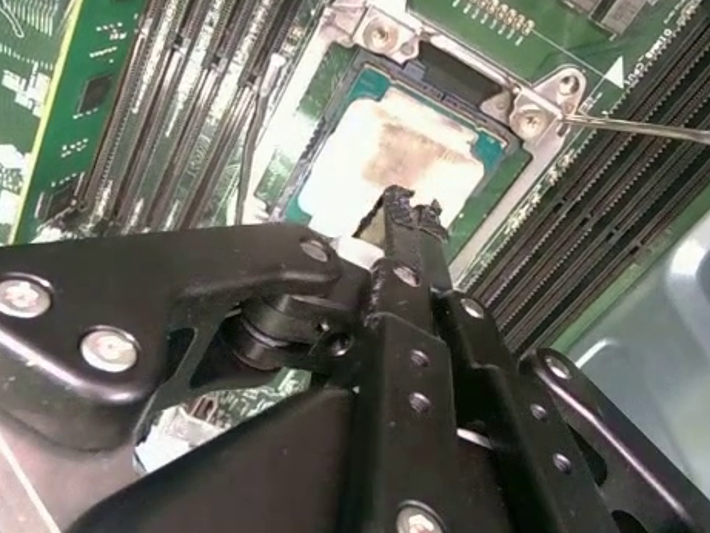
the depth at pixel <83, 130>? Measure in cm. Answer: Depth: 15.7 centimeters.
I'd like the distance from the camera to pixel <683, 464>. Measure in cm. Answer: It's roughly 15.9 centimeters from the lens.
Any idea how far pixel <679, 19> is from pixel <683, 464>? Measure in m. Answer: roughly 0.115 meters
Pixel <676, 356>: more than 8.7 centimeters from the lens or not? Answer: Yes.
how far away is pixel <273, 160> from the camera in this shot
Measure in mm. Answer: About 176 millimeters from the camera.
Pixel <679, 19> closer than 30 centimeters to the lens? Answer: Yes.
